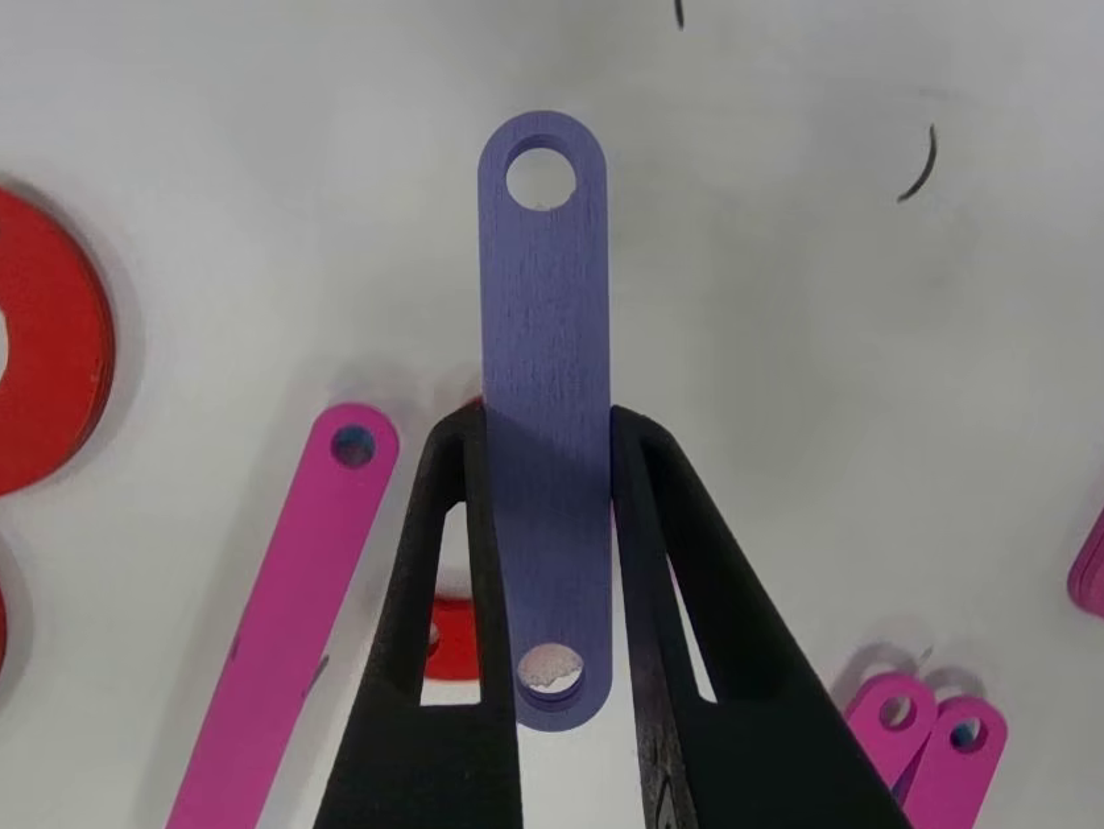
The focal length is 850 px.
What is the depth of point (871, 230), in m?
0.196
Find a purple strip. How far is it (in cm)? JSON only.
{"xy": [545, 345], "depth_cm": 12.9}
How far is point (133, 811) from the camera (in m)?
0.209
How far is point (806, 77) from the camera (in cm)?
19.0
